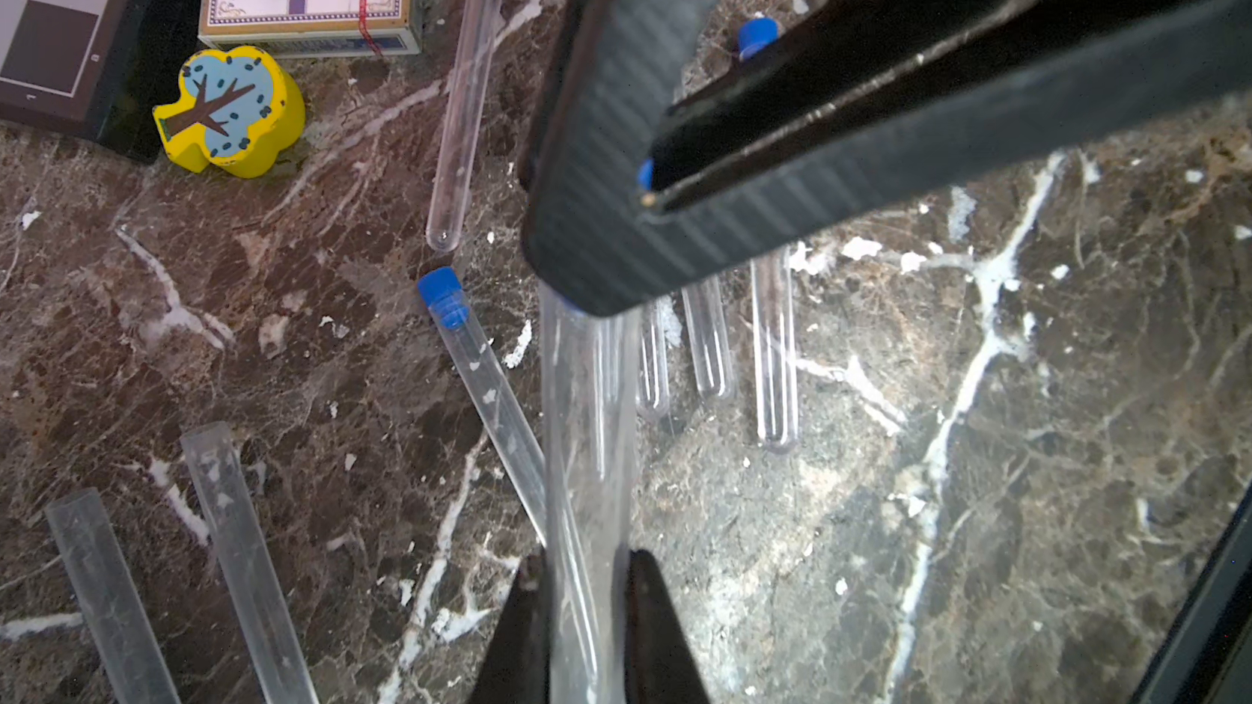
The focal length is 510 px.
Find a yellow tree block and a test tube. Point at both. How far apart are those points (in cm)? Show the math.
Yellow tree block: pixel (232, 121), depth ≈ 20.6 cm
Test tube: pixel (82, 533), depth ≈ 19.3 cm
Gap across the image ≈ 15.9 cm
Depth gap = 20.6 - 19.3 = 1.3 cm
Straight-line distance = sqrt(gap across the image^2 + depth gap^2) = sqrt(15.9^2 + 1.3^2) = 16.0 cm
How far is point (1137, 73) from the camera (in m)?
0.043
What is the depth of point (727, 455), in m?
0.195
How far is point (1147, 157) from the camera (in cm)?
20.4
